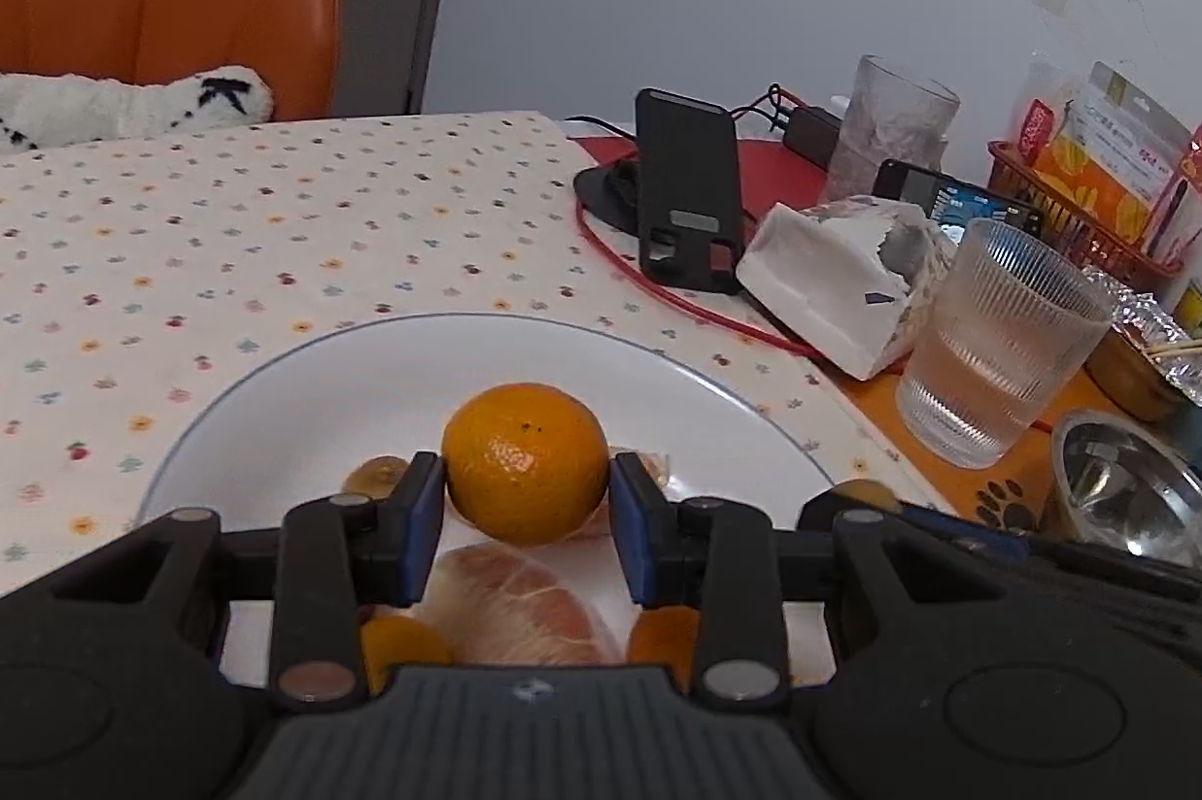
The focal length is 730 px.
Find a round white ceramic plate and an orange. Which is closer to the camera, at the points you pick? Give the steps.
Round white ceramic plate: pixel (281, 440), depth ≈ 20.0 cm
Orange: pixel (524, 449), depth ≈ 14.7 cm
Depths: 14.7 < 20.0
Closer to the camera: orange
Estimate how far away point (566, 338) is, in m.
0.251
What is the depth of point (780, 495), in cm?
22.0
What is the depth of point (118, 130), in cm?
55.2
